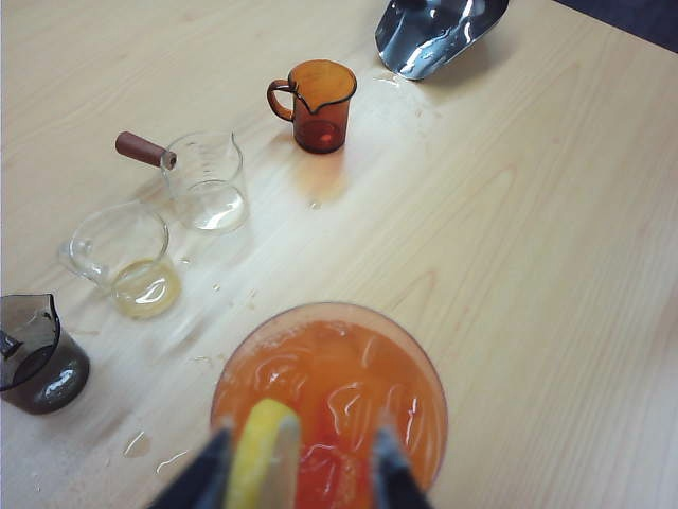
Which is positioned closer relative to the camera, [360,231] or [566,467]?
[566,467]

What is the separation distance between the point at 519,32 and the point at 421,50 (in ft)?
0.477

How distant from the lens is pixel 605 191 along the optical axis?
1.499 ft

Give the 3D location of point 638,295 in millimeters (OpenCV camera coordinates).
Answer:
(239, 33, 398)

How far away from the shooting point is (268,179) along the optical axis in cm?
42.9

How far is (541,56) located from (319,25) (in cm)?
26.1

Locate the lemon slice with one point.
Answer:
(256,457)

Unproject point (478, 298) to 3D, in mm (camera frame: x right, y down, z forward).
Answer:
(104, 34, 382)

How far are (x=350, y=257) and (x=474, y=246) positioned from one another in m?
0.107

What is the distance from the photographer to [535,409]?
33.9 cm

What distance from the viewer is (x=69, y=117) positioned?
447 millimetres

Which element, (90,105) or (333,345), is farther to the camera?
(90,105)

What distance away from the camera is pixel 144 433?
30.8 cm

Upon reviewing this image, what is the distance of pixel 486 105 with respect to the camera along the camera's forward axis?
20.03 inches

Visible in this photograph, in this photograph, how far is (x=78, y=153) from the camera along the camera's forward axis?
16.73 inches

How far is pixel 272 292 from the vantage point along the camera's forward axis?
1.211ft

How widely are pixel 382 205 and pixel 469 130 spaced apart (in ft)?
0.450

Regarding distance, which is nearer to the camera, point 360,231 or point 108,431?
point 108,431
